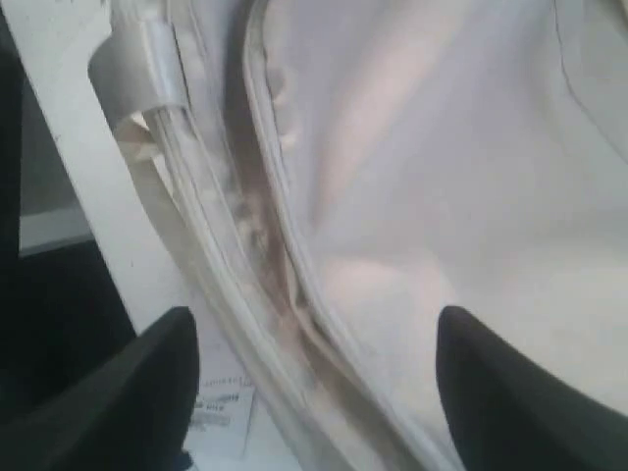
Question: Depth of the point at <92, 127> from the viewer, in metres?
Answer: 0.298 m

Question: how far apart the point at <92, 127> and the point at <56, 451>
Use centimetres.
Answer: 27.1 cm

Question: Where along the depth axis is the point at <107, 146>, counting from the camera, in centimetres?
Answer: 29.8 cm

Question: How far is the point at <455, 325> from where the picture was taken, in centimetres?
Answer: 10.6 cm

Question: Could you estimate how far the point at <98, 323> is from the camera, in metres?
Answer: 0.354 m

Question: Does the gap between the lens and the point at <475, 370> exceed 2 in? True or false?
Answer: true

